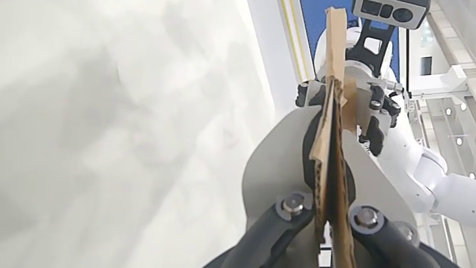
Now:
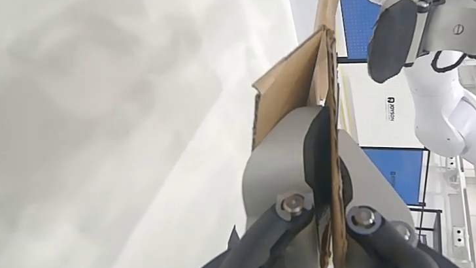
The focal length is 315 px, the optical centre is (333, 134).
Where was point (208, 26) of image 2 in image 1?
[191, 107]
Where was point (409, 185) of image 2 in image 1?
hidden
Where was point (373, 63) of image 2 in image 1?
moved
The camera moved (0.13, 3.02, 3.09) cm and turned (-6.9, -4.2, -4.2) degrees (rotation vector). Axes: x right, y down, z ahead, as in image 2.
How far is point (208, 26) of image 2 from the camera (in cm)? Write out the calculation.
Same point in image 1: (191, 107)
Lens distortion: small
Without the rotation = (191, 107) rotated by (6.9, 4.2, 4.2) degrees = (219, 60)
Shift in y = 60 - 26 = 34 px
Pixels from centre = 60 - 134 = -74 px
Depth = (focal length * move down - pixels from centre * move ahead) / shift = (315 * 3.02 - (-74) * 3.09) / 34 = (951.3 - (-228.66)) / 34 = 1179.96 / 34 = 34.7 cm
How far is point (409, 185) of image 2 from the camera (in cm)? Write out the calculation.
Same point in image 1: hidden, so can't triangulate
Depth by eye: about 406.9 cm
